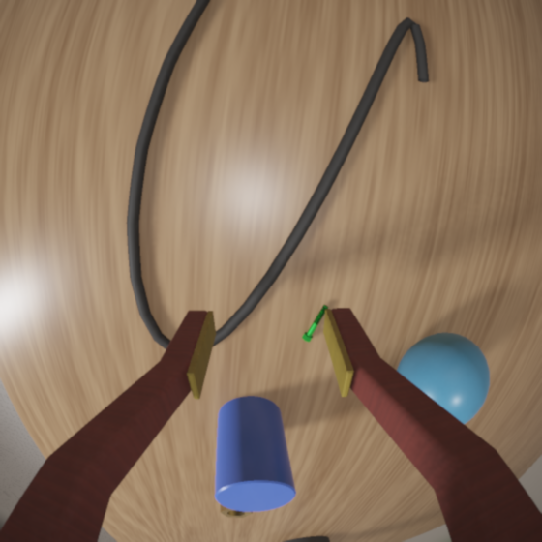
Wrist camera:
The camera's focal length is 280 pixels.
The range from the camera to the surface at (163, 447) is 6 inches.
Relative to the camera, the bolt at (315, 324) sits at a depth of 5 inches.
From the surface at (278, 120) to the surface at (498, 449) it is 20 inches.
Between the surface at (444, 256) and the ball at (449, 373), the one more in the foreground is the ball at (449, 373).
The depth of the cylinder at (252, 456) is 4 inches.
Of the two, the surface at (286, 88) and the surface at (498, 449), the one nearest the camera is the surface at (286, 88).
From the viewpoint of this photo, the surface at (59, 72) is 3 inches away.
